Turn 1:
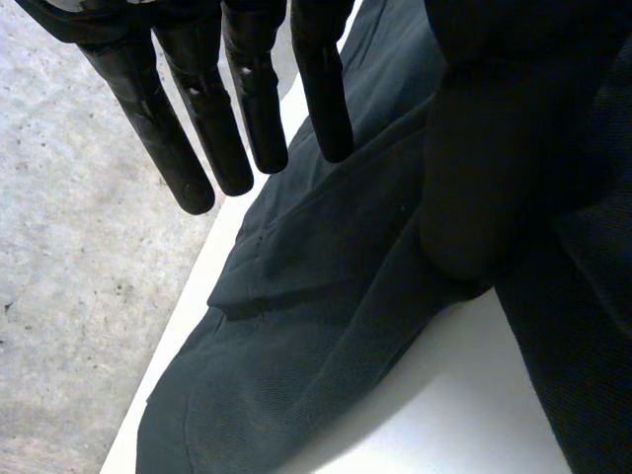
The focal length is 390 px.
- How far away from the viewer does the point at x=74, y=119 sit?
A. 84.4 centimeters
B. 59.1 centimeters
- B. 59.1 centimeters
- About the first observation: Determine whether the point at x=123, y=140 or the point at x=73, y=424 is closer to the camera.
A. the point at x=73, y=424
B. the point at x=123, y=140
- A. the point at x=73, y=424
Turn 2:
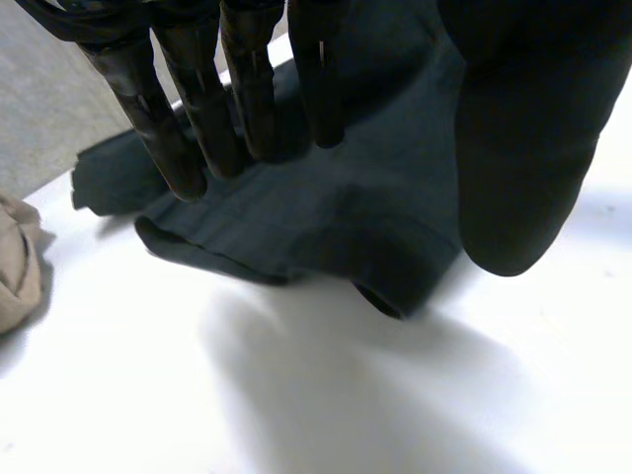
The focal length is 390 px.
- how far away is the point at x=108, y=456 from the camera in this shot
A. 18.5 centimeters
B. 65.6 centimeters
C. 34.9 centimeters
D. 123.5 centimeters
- A. 18.5 centimeters
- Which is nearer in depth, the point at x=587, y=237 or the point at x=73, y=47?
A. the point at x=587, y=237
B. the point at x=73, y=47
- A. the point at x=587, y=237
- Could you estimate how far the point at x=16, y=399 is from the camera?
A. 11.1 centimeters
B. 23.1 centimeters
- B. 23.1 centimeters
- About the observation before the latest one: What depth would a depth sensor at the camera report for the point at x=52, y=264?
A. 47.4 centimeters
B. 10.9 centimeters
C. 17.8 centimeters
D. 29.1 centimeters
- A. 47.4 centimeters
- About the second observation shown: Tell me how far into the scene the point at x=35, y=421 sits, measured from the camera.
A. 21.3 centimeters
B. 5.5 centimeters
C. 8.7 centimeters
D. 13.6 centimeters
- A. 21.3 centimeters
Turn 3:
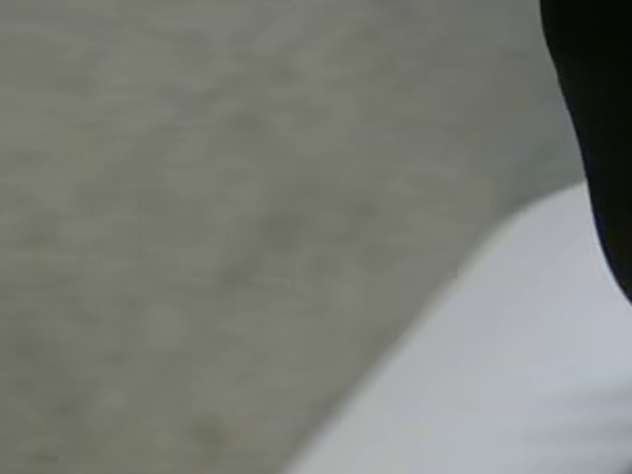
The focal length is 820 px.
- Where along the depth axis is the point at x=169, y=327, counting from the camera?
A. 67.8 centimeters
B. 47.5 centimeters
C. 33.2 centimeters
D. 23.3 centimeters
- A. 67.8 centimeters
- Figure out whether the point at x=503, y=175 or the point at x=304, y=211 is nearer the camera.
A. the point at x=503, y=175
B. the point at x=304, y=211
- B. the point at x=304, y=211
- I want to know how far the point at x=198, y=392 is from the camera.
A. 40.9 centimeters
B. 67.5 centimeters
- B. 67.5 centimeters
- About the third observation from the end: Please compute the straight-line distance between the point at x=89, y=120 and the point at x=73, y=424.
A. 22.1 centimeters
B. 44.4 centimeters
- B. 44.4 centimeters
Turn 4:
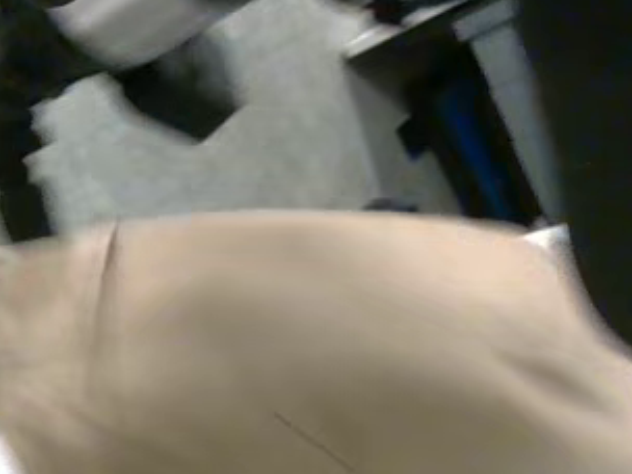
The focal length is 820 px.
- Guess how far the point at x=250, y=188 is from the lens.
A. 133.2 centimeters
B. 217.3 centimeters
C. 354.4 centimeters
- A. 133.2 centimeters
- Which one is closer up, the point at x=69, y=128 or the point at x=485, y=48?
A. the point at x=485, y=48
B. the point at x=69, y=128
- B. the point at x=69, y=128
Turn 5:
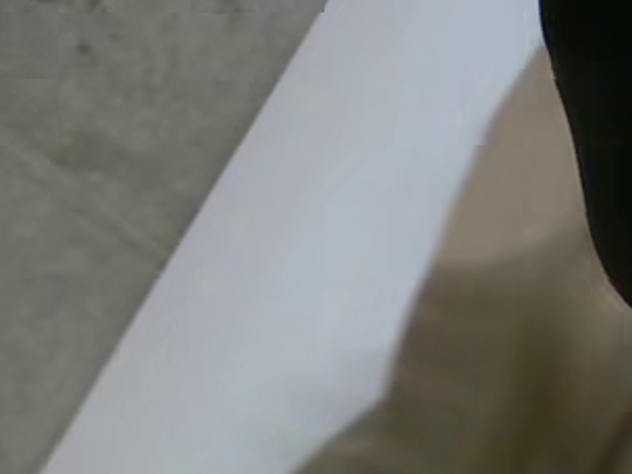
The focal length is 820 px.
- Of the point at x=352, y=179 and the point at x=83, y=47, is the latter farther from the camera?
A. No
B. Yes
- B. Yes
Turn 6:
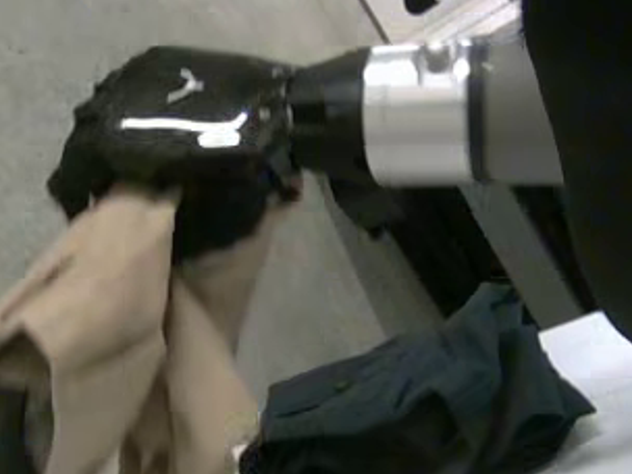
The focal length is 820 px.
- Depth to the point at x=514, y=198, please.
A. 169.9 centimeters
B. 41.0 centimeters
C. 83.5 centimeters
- A. 169.9 centimeters
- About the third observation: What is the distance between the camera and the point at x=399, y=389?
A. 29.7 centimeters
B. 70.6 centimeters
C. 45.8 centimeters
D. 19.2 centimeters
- B. 70.6 centimeters
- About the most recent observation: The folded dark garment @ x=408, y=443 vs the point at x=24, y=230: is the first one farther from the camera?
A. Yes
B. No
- B. No
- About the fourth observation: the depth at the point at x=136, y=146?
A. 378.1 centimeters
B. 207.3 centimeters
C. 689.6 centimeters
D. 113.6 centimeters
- D. 113.6 centimeters
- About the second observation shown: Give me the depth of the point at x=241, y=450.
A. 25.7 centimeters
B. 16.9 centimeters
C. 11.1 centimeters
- B. 16.9 centimeters
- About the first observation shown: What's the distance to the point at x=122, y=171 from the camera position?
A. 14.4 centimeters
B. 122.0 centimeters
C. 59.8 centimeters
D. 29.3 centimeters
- C. 59.8 centimeters
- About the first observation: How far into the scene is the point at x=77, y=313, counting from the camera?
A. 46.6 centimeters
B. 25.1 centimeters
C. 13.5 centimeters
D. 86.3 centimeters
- A. 46.6 centimeters
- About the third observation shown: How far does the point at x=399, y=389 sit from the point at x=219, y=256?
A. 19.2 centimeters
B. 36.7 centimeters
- A. 19.2 centimeters
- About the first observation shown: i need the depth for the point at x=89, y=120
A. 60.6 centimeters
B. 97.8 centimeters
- A. 60.6 centimeters
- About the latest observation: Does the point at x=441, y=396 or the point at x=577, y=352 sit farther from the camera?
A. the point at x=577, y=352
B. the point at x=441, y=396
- A. the point at x=577, y=352
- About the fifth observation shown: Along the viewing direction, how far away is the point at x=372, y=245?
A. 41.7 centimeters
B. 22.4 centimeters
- A. 41.7 centimeters
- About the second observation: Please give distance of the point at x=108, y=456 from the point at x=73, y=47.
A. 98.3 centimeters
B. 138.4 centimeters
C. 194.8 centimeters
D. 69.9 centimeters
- D. 69.9 centimeters
